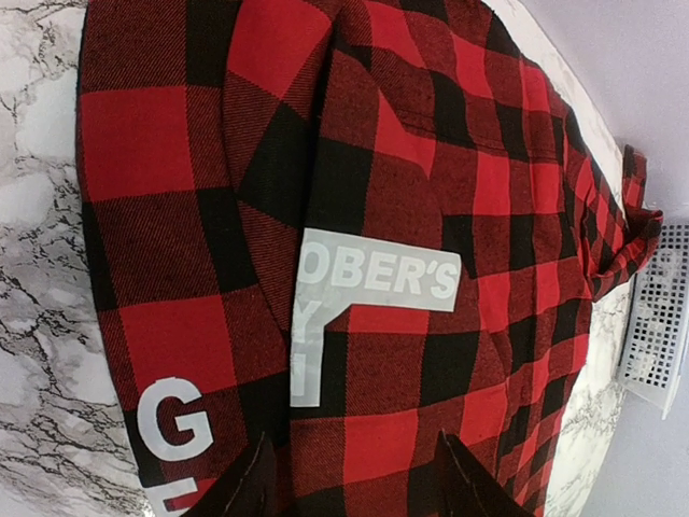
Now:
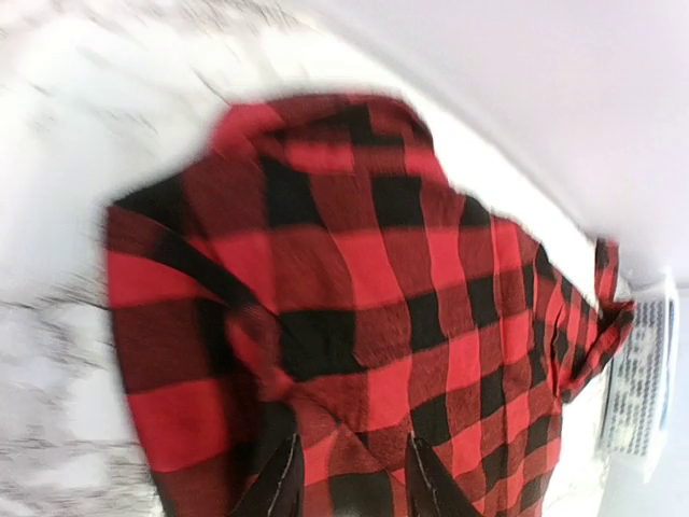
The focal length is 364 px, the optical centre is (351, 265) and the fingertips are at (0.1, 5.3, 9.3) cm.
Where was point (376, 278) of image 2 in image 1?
[395, 31]
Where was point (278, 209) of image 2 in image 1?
out of view
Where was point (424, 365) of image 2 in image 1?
[449, 163]
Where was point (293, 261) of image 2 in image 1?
out of view
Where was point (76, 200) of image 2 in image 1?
out of view
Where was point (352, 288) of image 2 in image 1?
[370, 25]
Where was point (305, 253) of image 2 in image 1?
out of view
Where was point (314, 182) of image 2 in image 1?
out of view
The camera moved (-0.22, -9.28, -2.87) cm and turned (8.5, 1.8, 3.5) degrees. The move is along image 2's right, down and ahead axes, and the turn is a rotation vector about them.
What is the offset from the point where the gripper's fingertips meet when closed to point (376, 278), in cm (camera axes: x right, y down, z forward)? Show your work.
Same point in image 1: (395, 31)
Lens distortion: too large to triangulate
Depth by eye ≈ 19.5 cm
Right of the camera = (x − centre x) × depth / focal length = (376 − 351) × 19.5 / 364 = 1.3 cm
Down from the camera = (y − centre y) × depth / focal length = (278 − 265) × 19.5 / 364 = 0.7 cm
From the fingertips = (right, down, depth) − fingertips = (1.3, 0.7, 19.5) − (0.1, 5.3, 9.3) = (1.2, -4.6, 10.2) cm
If I closed now, would that point be between the fingertips? no
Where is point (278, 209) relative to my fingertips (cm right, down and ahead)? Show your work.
Same point in image 1: out of view, so can't triangulate
Depth by eye ≈ 16.0 cm
Right of the camera = (x − centre x) × depth / focal length = (278 − 351) × 16.0 / 364 = -3.2 cm
Down from the camera = (y − centre y) × depth / focal length = (209 − 265) × 16.0 / 364 = -2.5 cm
From the fingertips = (right, down, depth) − fingertips = (-3.2, -2.5, 16.0) − (0.1, 5.3, 9.3) = (-3.3, -7.8, 6.7) cm
If I closed now, would that point be between the fingertips? no
